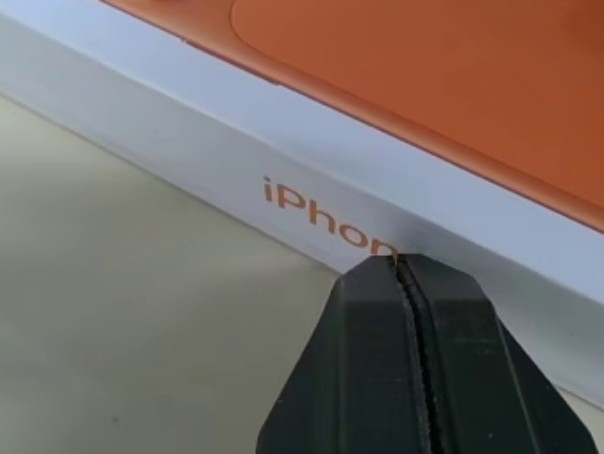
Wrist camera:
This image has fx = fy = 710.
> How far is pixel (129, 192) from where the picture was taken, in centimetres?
Roughly 13.8 centimetres.
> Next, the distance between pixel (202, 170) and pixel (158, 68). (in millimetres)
Roughly 21 millimetres.
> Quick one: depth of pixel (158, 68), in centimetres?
Roughly 10.3 centimetres.
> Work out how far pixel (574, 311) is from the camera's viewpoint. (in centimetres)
Roughly 8.9 centimetres.
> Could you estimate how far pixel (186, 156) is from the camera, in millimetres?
Roughly 117 millimetres.
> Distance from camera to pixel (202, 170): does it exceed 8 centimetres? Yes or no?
Yes.
